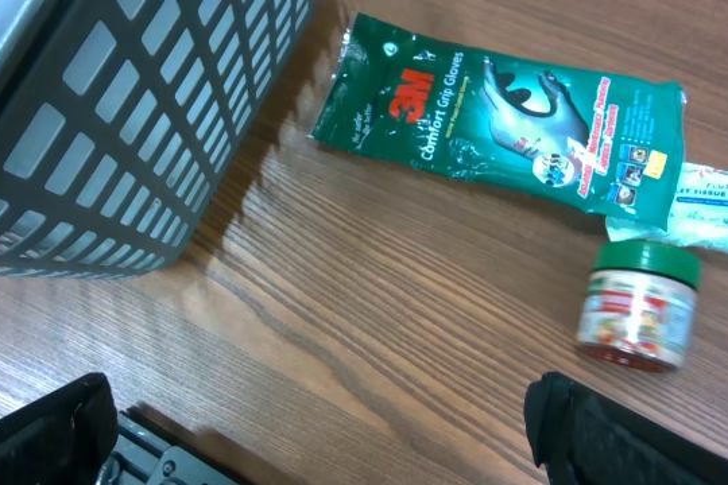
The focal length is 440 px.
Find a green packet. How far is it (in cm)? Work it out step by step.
Position in the image: (558, 132)
Opposite edges: (334, 83), (682, 158)
Span in pixels = √((682 − 334)² + (158 − 83)²) = 356 px
Physical span ≈ 29.4 cm
Distance from the camera = focal length × physical span ÷ span in pixels = 440 × 29.4 ÷ 356 = 36.3 cm
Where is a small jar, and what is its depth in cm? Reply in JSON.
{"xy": [645, 276], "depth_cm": 30.6}
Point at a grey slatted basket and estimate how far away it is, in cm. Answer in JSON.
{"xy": [93, 148], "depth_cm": 18.6}
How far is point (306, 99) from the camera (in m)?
0.415
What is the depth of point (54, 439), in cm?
7.6
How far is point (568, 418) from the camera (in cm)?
8.6
